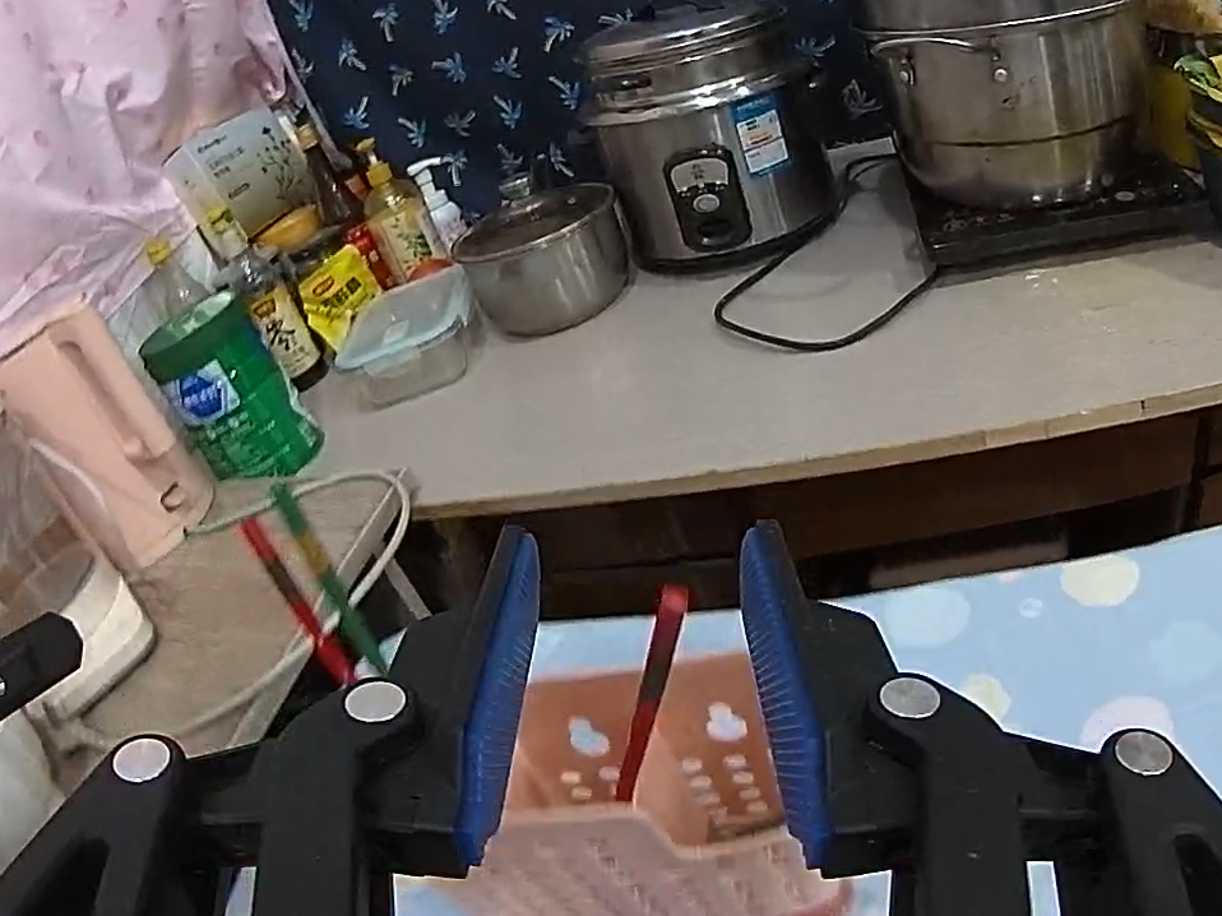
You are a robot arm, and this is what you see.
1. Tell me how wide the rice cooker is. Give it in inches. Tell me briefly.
Somewhere near 9.0 inches.
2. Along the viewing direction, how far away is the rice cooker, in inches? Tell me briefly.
Roughly 29.8 inches from the viewpoint.
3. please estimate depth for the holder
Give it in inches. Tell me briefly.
9.0 inches from the camera.
